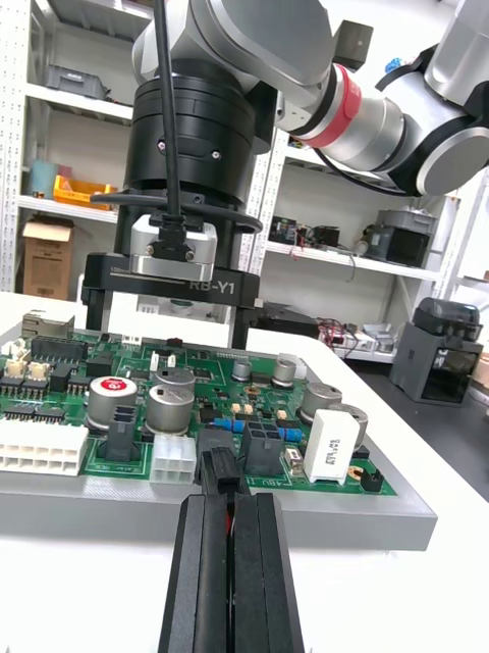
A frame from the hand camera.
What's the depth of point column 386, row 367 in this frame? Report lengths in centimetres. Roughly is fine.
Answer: 303 cm.
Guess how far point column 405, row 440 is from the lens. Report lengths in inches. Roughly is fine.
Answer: 21 in.
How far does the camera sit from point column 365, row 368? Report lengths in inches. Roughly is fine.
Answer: 118 in.
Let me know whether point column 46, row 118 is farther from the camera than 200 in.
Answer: No.
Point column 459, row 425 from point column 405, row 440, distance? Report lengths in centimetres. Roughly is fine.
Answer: 217 cm.
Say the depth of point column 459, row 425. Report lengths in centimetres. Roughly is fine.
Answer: 237 cm.
